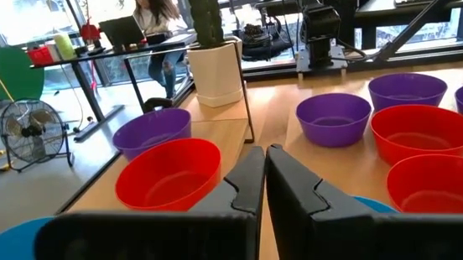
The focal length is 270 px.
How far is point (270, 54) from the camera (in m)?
2.760
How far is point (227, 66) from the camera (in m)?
0.610
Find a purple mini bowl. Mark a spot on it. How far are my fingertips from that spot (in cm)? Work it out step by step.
Where the fingertips would meet: pixel (262, 159), depth ≈ 11.0 cm
Purple mini bowl: pixel (332, 113), depth ≈ 50.0 cm
Ahead = object depth - fingertip depth = 50.0 - 11.0 = 39.0 cm
Right of the fingertips ≈ 16.5 cm
Down from the fingertips ≈ -1.5 cm
Straight-line distance = √(ahead² + right² + down²) = √(39.0² + 16.5² + (-1.5)²) = 42.4 cm
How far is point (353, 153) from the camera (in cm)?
40.5
